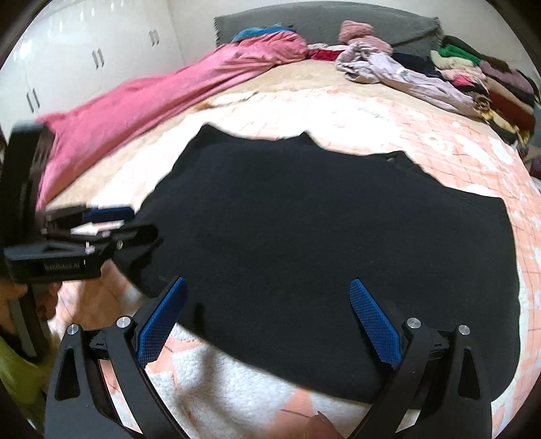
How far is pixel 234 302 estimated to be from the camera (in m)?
0.129

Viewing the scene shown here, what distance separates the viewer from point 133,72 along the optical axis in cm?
142.2

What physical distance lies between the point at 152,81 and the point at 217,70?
0.406 metres

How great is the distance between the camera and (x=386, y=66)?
0.549 metres

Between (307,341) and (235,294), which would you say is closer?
(307,341)

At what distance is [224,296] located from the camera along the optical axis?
0.436 ft

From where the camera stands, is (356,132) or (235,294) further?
(356,132)

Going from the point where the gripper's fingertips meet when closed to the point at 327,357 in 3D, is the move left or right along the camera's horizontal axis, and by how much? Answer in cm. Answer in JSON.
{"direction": "right", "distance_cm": 3.3}

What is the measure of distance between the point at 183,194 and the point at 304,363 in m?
0.191

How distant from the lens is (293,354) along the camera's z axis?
0.342ft

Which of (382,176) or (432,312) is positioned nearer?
(432,312)

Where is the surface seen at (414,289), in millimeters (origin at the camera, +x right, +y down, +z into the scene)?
(98, 46, 109)

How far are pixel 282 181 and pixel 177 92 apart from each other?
2.056 feet

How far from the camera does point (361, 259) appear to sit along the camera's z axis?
13.2 centimetres

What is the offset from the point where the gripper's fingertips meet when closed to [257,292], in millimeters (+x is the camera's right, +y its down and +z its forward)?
(-9, 10, 2)

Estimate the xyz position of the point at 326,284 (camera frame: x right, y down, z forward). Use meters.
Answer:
(0.037, 0.041, 0.126)

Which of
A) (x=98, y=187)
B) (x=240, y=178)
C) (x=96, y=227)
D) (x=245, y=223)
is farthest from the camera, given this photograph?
(x=98, y=187)

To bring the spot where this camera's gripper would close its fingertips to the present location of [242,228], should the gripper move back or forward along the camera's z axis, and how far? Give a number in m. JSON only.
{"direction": "forward", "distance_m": 0.034}

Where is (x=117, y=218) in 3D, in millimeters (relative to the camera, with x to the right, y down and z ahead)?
(-164, -4, 180)

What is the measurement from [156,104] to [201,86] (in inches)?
7.04

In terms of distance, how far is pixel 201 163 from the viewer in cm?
23.7

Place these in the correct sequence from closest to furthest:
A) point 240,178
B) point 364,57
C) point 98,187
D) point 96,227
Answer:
point 240,178 < point 96,227 < point 98,187 < point 364,57

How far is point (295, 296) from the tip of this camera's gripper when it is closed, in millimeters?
19

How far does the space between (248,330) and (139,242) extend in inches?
4.33

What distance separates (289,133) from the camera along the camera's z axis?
30.9cm

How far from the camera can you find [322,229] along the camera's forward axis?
15.6cm

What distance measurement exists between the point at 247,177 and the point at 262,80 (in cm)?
73.1
